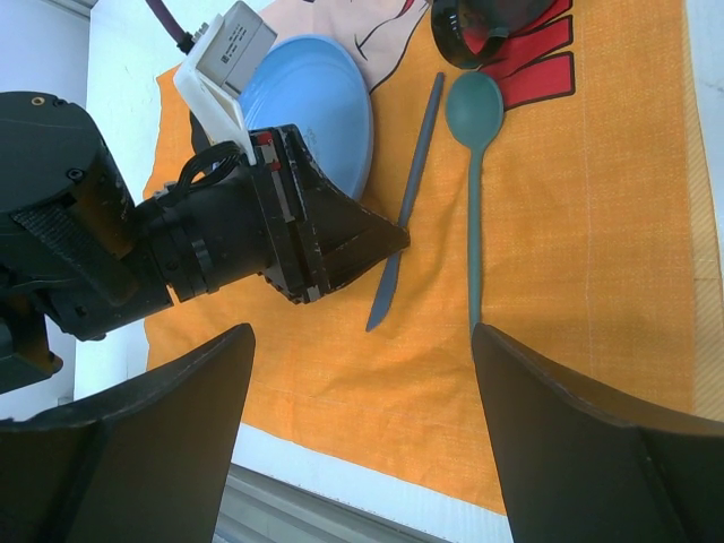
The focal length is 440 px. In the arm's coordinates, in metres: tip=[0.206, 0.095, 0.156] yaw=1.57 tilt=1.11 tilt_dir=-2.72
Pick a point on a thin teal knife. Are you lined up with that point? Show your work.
Thin teal knife: pixel (388, 283)
Going straight down, the gripper lands at: (515, 321)
Error right in the image ≈ -0.093 m
Error up in the image ≈ 0.026 m
Image right, in the arm's axes = (cos(yaw), sin(yaw)) = (cos(1.57), sin(1.57)) = (0.001, 1.000)
Image up, in the arm's axes = (-sin(yaw), cos(yaw)) = (-1.000, 0.001)
Move = error right * image right + error up * image up = -0.093 * (0.001, 1.000) + 0.026 * (-1.000, 0.001) = (-0.026, -0.093) m
Goal = tip + move = (0.206, 0.095) + (-0.026, -0.093) = (0.180, 0.002) m
Distance to move = sqrt((-0.026)^2 + (-0.093)^2) = 0.097 m
Lined up (within 0.02 m)? 0.097 >= 0.02, so no
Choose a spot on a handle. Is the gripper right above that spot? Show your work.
Handle: pixel (476, 155)
Going straight down, the gripper lands at: (515, 321)
Error right in the image ≈ -0.019 m
Error up in the image ≈ 0.103 m
Image right, in the arm's axes = (cos(yaw), sin(yaw)) = (cos(1.57), sin(1.57)) = (0.001, 1.000)
Image up, in the arm's axes = (-sin(yaw), cos(yaw)) = (-1.000, 0.001)
Move = error right * image right + error up * image up = -0.019 * (0.001, 1.000) + 0.103 * (-1.000, 0.001) = (-0.103, -0.019) m
Goal = tip + move = (0.206, 0.095) + (-0.103, -0.019) = (0.103, 0.076) m
Distance to move = sqrt((-0.103)^2 + (-0.019)^2) = 0.105 m
Lined up (within 0.02 m)? 0.105 >= 0.02, so no
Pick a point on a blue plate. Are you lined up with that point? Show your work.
Blue plate: pixel (308, 85)
Going straight down, the gripper lands at: (515, 321)
Error right in the image ≈ -0.174 m
Error up in the image ≈ 0.202 m
Image right, in the arm's axes = (cos(yaw), sin(yaw)) = (cos(1.57), sin(1.57)) = (0.001, 1.000)
Image up, in the arm's axes = (-sin(yaw), cos(yaw)) = (-1.000, 0.001)
Move = error right * image right + error up * image up = -0.174 * (0.001, 1.000) + 0.202 * (-1.000, 0.001) = (-0.202, -0.174) m
Goal = tip + move = (0.206, 0.095) + (-0.202, -0.174) = (0.004, -0.079) m
Distance to move = sqrt((-0.202)^2 + (-0.174)^2) = 0.267 m
Lined up (within 0.02 m)? 0.267 >= 0.02, so no
